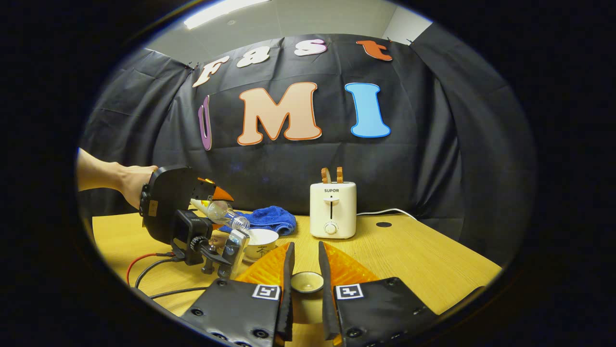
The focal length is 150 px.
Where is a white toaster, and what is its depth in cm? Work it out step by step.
Position in the image: (332, 195)
Edge pixels: (310, 210), (356, 210)
Apparent size = 356 - 310 = 46 px
Real size ~ 12.4 cm
Distance = focal length * real size / apparent size = 150 * 12.4 / 46 = 40.4 cm
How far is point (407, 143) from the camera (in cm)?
52.2
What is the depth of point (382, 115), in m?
0.54
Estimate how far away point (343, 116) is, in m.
0.58
